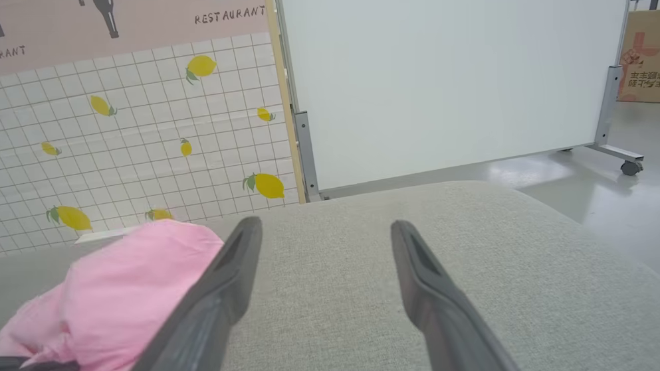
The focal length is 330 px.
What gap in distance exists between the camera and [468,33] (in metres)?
1.044

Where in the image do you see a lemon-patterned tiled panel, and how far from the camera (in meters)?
(89, 133), 0.837 meters

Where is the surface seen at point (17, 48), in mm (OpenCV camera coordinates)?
(-748, -330, 738)

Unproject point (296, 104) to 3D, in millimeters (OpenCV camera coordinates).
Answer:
(-103, -253, 1035)

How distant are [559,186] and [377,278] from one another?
3.820 feet

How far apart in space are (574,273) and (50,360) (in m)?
0.425

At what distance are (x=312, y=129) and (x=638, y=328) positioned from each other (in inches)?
36.94

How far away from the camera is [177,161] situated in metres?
0.903

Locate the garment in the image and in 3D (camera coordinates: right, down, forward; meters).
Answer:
(121,285), at (-0.159, 0.077, 0.240)

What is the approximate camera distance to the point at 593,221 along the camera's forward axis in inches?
37.88

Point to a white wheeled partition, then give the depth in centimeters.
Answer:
(447, 60), 106.5 centimeters

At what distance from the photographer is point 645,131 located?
151.5cm

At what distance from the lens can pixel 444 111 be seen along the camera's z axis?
3.712 ft

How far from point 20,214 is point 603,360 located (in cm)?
127.5

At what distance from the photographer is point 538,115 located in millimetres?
1187

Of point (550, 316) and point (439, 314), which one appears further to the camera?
point (550, 316)

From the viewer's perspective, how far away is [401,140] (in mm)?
1148

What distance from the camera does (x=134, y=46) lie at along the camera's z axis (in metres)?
0.781

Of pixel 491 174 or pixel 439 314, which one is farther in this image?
pixel 491 174

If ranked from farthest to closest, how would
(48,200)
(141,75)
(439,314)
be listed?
1. (48,200)
2. (141,75)
3. (439,314)
